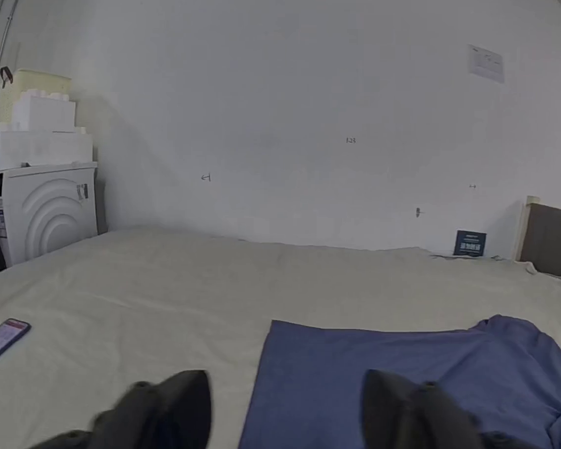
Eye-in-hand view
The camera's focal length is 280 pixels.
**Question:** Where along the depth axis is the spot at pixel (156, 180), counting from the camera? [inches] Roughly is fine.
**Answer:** The camera is 51 inches from the spot at pixel (156, 180).

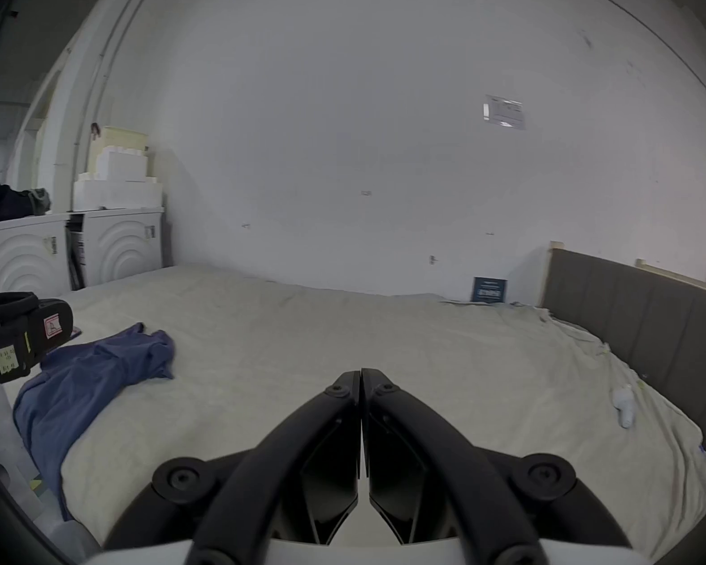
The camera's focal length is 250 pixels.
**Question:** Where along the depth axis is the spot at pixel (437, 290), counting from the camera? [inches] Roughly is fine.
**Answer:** The camera is 47 inches from the spot at pixel (437, 290).

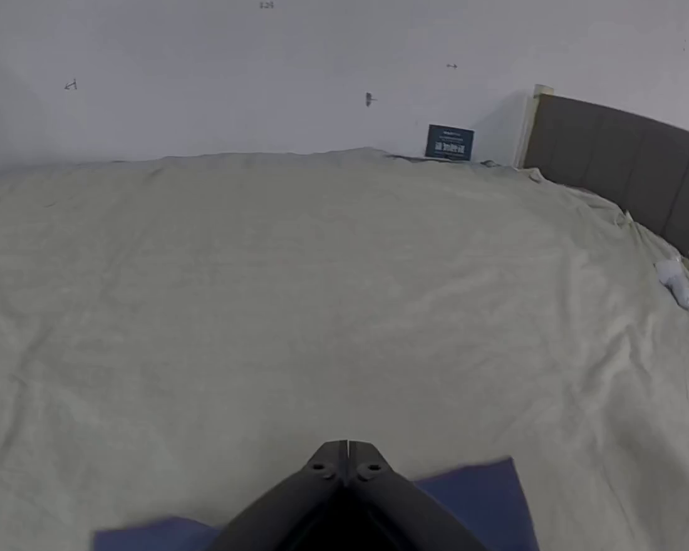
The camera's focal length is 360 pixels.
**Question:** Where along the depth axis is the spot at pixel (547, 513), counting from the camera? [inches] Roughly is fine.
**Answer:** The camera is 7 inches from the spot at pixel (547, 513).

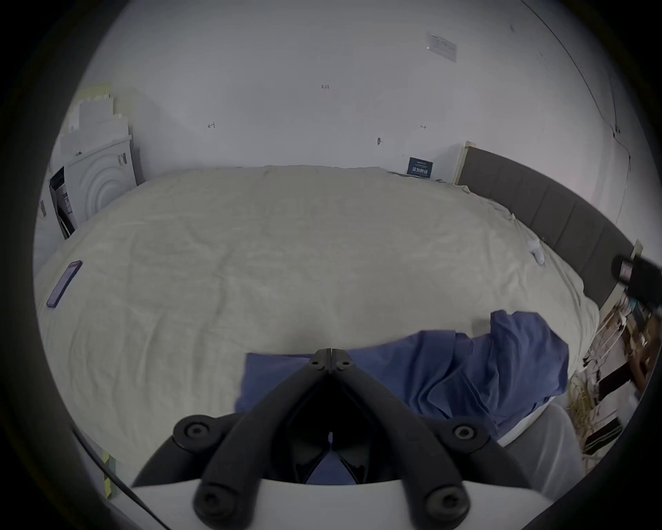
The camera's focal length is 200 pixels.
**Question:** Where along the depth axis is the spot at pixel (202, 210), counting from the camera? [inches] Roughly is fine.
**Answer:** The camera is 17 inches from the spot at pixel (202, 210).

